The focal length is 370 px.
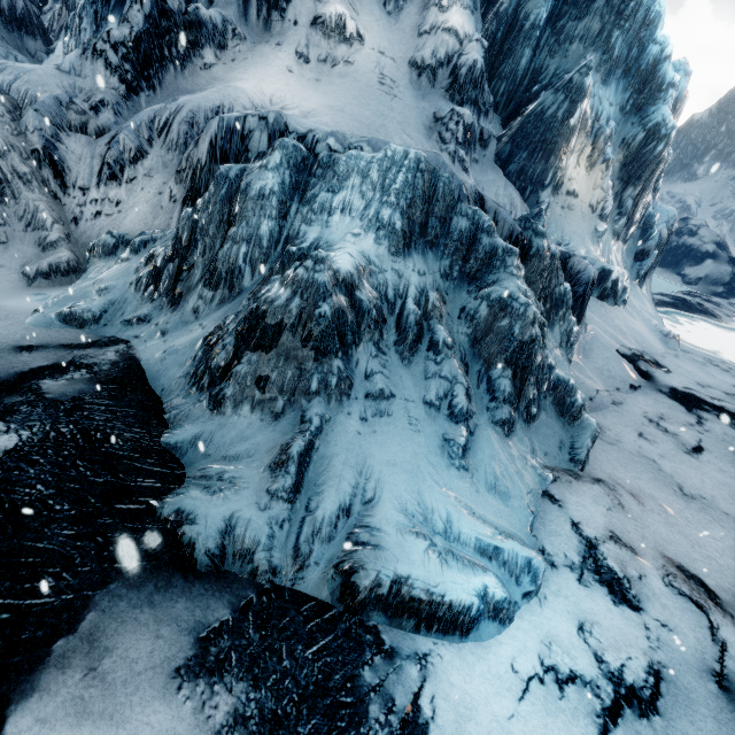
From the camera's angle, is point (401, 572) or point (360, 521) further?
point (360, 521)

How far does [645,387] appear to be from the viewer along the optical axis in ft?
42.7

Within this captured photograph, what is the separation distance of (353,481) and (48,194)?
37.3ft

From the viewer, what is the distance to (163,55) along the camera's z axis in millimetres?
12125

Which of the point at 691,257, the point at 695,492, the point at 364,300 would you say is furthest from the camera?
the point at 691,257

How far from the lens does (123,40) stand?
11125mm

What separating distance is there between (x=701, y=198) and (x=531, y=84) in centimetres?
7849

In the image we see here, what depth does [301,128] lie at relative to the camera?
8758 millimetres

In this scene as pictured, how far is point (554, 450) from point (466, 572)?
4477mm

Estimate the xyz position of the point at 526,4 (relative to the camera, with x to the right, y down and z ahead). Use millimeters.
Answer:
(7608, -17386, 17578)

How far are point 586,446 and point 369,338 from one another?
18.7 ft

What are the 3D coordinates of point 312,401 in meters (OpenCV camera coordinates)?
(-0.93, 0.58, 6.30)

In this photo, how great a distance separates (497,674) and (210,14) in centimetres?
2074

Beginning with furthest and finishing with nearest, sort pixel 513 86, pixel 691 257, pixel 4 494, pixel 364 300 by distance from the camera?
pixel 691 257
pixel 513 86
pixel 364 300
pixel 4 494

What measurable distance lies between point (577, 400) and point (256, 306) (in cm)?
757

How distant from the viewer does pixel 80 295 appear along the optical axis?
8828 millimetres

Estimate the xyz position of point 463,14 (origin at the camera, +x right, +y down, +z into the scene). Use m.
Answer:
(4.77, -17.55, 18.27)

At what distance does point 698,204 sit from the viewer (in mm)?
69625

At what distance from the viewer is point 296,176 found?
838 cm

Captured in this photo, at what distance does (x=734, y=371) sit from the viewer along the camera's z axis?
1731cm

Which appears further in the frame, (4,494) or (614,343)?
(614,343)

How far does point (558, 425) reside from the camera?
8.70m
